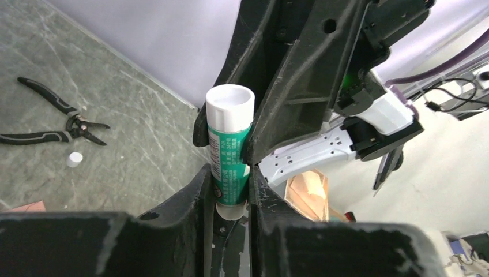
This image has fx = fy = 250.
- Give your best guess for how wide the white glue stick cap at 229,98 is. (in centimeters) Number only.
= 1.8
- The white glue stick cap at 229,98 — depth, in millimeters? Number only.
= 97
